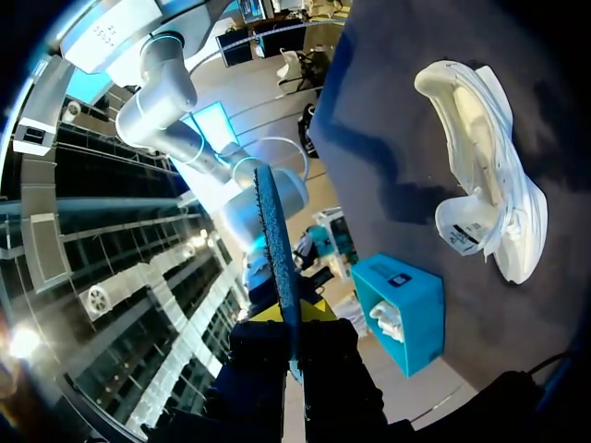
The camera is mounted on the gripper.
If you measured straight from the spot at pixel (223,292) to the spot at pixel (313,228) with a ruler, what would you get?
=> Around 5.29 m.
the spot at pixel (256,104) further from lens than the spot at pixel (197,292)
=> Nope.
How much distance separates the camera from the spot at pixel (397,258)?
=> Around 0.58 m.
How far is the spot at pixel (429,270) from me, looking through this camera?
=> Around 0.41 m.
What's the straight distance from the spot at pixel (429,270) over to the spot at pixel (207,185)?
=> Around 1.92 m.
